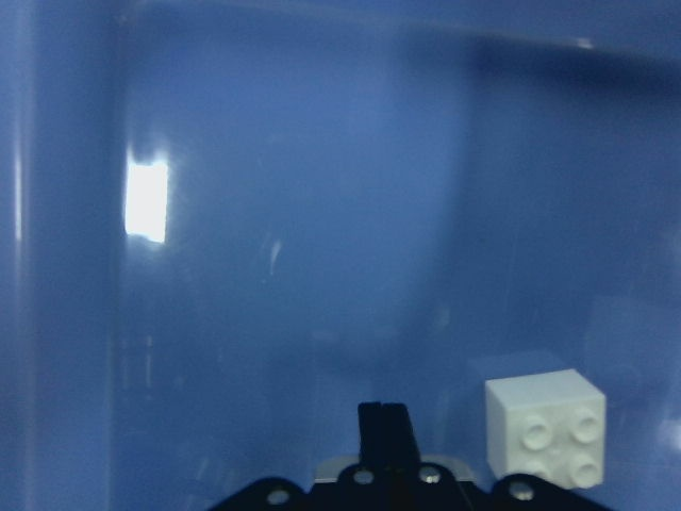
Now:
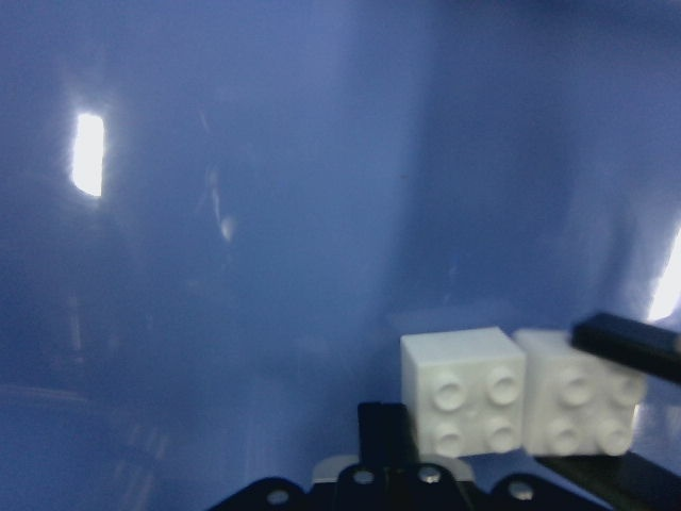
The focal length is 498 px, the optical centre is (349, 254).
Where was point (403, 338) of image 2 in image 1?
[488, 382]
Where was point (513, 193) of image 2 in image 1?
[587, 246]
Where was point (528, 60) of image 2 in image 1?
[597, 129]
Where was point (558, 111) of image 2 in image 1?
[627, 172]
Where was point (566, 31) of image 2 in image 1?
[632, 102]
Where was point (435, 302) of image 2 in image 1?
[517, 347]
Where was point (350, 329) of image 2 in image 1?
[439, 373]
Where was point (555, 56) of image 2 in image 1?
[623, 125]
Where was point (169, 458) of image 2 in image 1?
hidden
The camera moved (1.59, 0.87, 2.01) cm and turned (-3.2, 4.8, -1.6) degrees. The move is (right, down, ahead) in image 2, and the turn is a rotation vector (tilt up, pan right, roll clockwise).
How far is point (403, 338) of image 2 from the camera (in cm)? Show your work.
In image 1: (488, 382)
Lens distortion: small
Corrected for the turn = (488, 382) rotated by (3.2, -4.8, 1.6) degrees = (439, 354)
Parallax in x = 439 - 403 = 36 px
Pixels from centre = 439 - 349 = 90 px
Depth = (focal length * move right - pixels from centre * move ahead) / parallax = (498 * 1.59 - 90 * 2.01) / 36 = (791.82 - 180.9) / 36 = 610.92 / 36 = 17.0 cm
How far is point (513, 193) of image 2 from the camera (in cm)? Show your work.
In image 1: (587, 246)
Lens distortion: small
Corrected for the turn = (587, 246) rotated by (3.2, -4.8, 1.6) degrees = (539, 225)
Parallax in y = 225 - 193 = 32 px
Pixels from centre = 225 - 254 = -29 px
Depth = (focal length * move down - pixels from centre * move ahead) / parallax = (498 * 0.87 - (-29) * 2.01) / 32 = (433.26 - (-58.29)) / 32 = 491.55 / 32 = 15.4 cm
